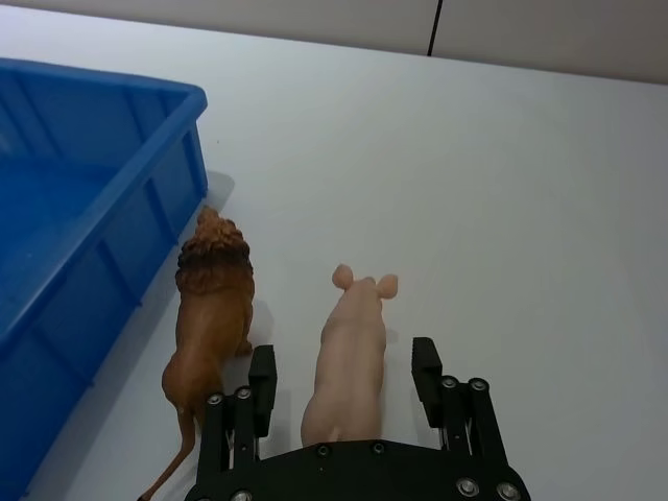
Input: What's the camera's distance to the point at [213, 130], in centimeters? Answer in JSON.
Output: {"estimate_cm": 34.7}
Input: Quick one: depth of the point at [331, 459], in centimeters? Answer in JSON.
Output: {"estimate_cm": 10.9}
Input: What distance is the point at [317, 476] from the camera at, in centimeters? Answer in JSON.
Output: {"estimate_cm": 10.4}
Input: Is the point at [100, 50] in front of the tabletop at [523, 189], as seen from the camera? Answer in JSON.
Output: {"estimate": false}
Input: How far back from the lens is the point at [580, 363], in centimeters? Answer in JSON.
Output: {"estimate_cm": 21.9}
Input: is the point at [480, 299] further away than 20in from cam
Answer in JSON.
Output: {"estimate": false}
